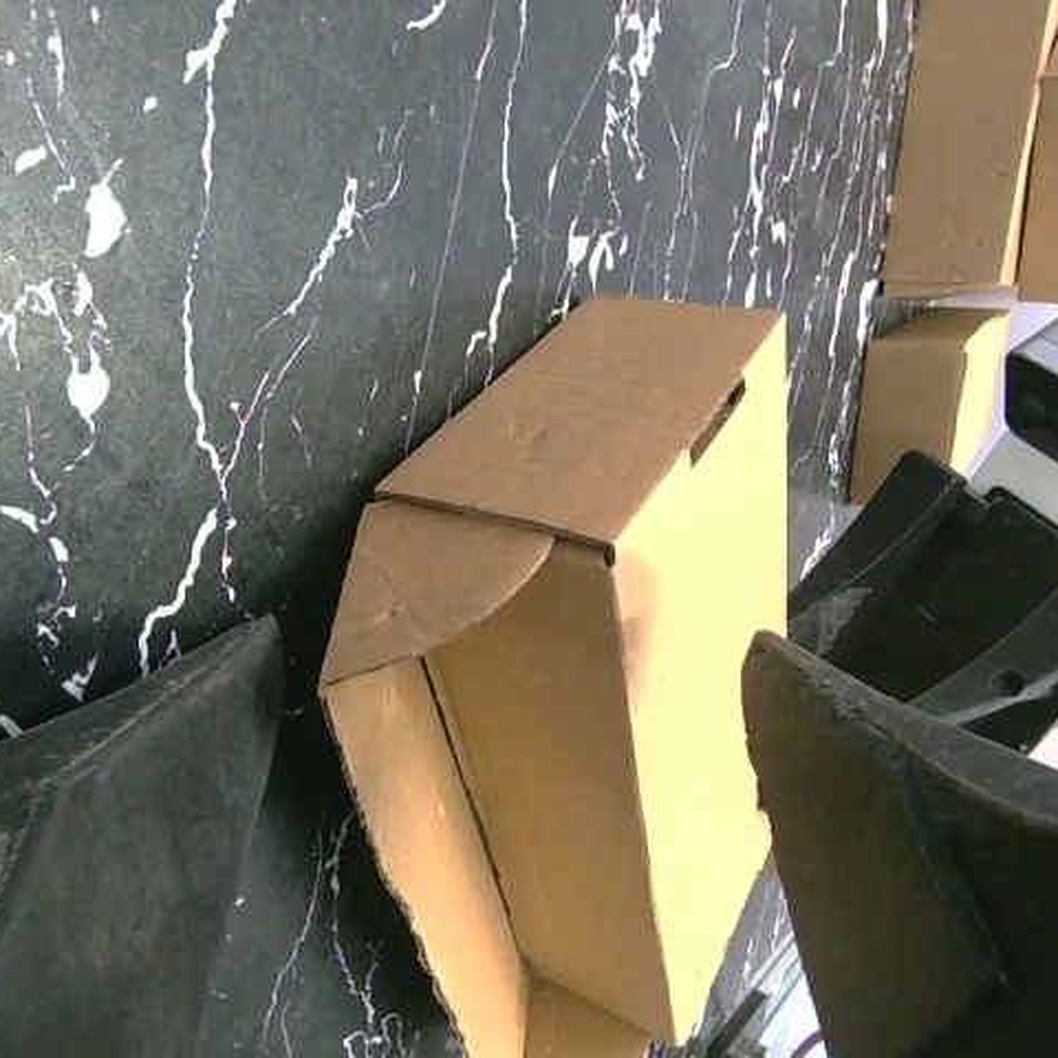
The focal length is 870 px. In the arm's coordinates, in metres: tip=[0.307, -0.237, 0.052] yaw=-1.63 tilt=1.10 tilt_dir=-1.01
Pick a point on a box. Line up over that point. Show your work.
Box: pixel (600, 508)
Where the gripper would land: (348, 599)
Error right in the image ≈ 0.013 m
Error up in the image ≈ 0.023 m
Image right, in the arm's axes = (cos(yaw), sin(yaw)) = (cos(-1.63), sin(-1.63)) = (-0.059, -0.998)
Image up, in the arm's axes = (-sin(yaw), cos(yaw)) = (0.998, -0.059)
Move = error right * image right + error up * image up = 0.013 * (-0.059, -0.998) + 0.023 * (0.998, -0.059) = (0.022, -0.014) m
Goal = tip + move = (0.307, -0.237) + (0.022, -0.014) = (0.329, -0.251) m
Distance to move = sqrt(0.022^2 + (-0.014)^2) = 0.026 m
Already lined up (within 0.02 m)? 0.026 >= 0.02, so no
